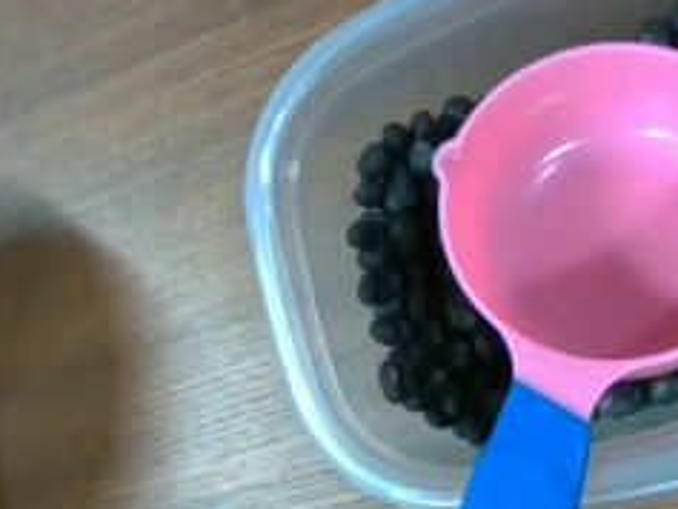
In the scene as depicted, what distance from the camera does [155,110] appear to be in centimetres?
33.1

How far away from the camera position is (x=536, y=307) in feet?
0.702

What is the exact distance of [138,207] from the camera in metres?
0.330

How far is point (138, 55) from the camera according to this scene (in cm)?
33.6

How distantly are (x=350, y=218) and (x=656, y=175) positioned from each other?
0.078 m

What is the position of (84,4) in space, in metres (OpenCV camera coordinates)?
(-0.092, -0.092, 0.350)

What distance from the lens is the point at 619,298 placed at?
0.213 meters

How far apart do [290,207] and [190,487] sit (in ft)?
0.417

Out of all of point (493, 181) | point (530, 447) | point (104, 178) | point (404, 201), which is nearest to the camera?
point (530, 447)

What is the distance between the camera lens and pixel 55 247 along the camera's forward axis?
0.344 m

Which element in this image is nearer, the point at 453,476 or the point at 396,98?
the point at 453,476

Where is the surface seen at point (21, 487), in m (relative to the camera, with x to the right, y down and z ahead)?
(-0.112, 0.083, 0.341)

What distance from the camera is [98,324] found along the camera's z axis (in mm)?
332

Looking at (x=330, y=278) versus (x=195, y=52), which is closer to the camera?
(x=330, y=278)

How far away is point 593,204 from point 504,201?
0.023m

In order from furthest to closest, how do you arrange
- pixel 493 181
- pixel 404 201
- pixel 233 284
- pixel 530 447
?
pixel 233 284 > pixel 404 201 > pixel 493 181 > pixel 530 447

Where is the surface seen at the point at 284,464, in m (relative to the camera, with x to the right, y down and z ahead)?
(-0.016, 0.066, 0.295)

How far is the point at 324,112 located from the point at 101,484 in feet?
0.556

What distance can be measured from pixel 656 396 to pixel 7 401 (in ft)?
0.776

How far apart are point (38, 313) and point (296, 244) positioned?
158mm

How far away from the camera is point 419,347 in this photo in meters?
0.238

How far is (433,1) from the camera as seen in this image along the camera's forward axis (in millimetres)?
209

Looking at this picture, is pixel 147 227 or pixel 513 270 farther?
pixel 147 227
